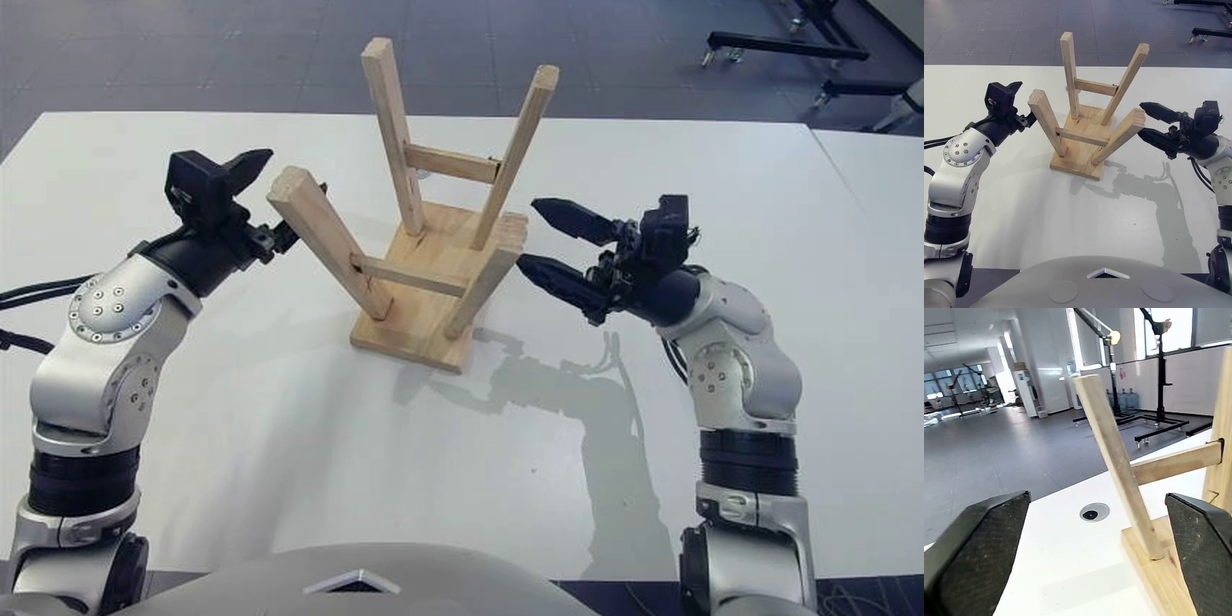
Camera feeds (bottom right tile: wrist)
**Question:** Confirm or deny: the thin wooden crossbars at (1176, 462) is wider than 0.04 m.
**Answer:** No.

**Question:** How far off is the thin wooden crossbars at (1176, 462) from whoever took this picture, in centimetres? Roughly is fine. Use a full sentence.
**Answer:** The thin wooden crossbars at (1176, 462) sits 20 cm from the camera.

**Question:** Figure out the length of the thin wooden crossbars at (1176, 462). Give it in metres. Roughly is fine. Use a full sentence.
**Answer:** Measured along its longest side, the thin wooden crossbars at (1176, 462) is about 0.09 m.

